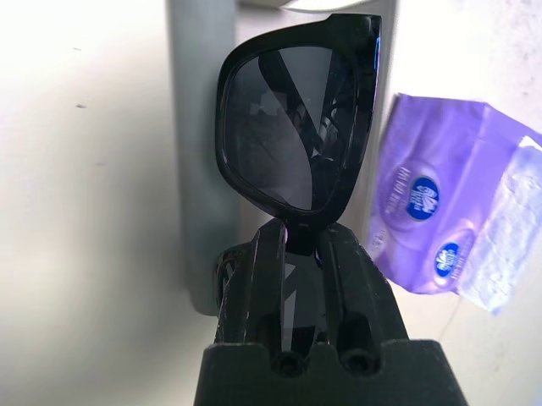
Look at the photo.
Question: depth of the tissue box seen at (432,194)
Answer: 7.9 in

Question: What's the depth of pixel (376,310) in this frame?
Answer: 3.1 in

Question: Distance of pixel (420,32) from the lens?
Answer: 9.0 in

Question: Is it pixel (146,178) or pixel (221,77) that's closer to the camera?
Answer: pixel (221,77)

Question: Which of pixel (225,134) and pixel (398,71) is the camera farther from?
Answer: pixel (398,71)

Question: Pixel (176,79) — depth?
Answer: 5.8 in

Question: How far apart, point to point, are pixel (221,77) and the tissue box seen at (432,194)?
Answer: 5.8 in

Question: Tell me the distance between pixel (398,71) and pixel (146,178).
Answer: 7.2 in

